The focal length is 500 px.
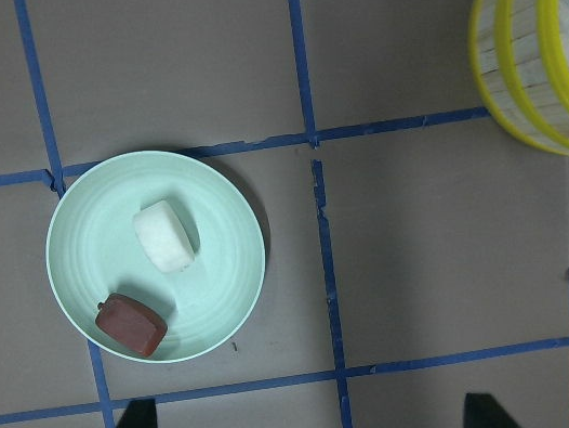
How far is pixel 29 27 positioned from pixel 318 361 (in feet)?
1.363

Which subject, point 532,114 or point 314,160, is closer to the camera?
point 532,114

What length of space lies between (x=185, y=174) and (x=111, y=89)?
103 mm

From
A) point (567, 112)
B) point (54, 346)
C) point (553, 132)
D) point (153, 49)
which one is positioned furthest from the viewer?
point (54, 346)

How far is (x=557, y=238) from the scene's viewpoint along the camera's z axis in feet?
1.631

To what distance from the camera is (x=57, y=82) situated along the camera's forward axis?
45.6 centimetres

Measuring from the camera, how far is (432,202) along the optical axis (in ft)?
1.598

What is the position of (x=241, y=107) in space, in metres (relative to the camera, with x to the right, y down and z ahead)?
(-0.040, -0.098, 0.467)

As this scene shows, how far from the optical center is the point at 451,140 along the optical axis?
0.480 meters

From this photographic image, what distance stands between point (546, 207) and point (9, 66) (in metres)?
0.520

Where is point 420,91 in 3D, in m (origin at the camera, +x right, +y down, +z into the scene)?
(0.125, -0.113, 0.472)

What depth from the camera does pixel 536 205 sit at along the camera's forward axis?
0.492 metres

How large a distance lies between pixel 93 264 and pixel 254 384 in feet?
0.655

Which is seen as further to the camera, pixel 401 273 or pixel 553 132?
pixel 401 273

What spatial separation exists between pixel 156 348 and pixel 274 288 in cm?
12.5

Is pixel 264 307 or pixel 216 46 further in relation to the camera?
pixel 264 307

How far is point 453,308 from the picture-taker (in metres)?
0.503

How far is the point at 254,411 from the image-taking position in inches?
20.09

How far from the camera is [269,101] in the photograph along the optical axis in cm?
46.7

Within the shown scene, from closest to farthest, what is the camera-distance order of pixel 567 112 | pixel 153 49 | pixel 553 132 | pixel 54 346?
pixel 567 112 → pixel 553 132 → pixel 153 49 → pixel 54 346

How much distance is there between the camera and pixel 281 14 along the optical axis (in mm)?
457

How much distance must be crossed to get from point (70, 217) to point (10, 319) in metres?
0.128

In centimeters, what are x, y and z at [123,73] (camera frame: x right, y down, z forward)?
(-14.7, -12.8, 45.8)
